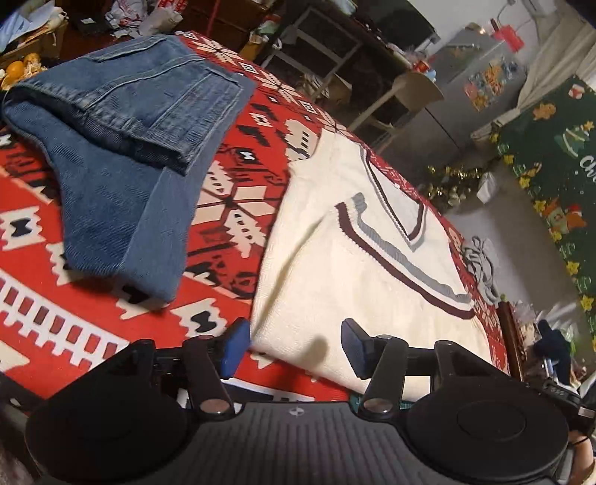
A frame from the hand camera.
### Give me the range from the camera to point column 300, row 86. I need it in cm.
157.2 centimetres

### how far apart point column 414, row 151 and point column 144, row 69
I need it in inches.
73.9 inches

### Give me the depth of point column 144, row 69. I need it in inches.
7.2 inches

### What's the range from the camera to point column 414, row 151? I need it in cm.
169.4 centimetres

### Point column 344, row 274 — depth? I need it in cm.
24.3 centimetres

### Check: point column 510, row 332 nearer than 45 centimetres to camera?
no

